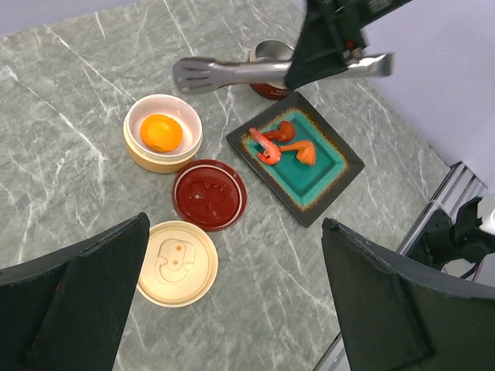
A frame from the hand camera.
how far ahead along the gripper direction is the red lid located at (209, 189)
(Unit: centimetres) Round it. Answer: About 22 centimetres along the axis.
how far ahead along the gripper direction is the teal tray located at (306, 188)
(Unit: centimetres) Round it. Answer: About 27 centimetres along the axis.
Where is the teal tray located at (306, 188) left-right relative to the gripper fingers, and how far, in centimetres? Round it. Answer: 11 centimetres right, more or less.
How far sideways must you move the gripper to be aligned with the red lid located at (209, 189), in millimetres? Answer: Maybe 57 millimetres left.
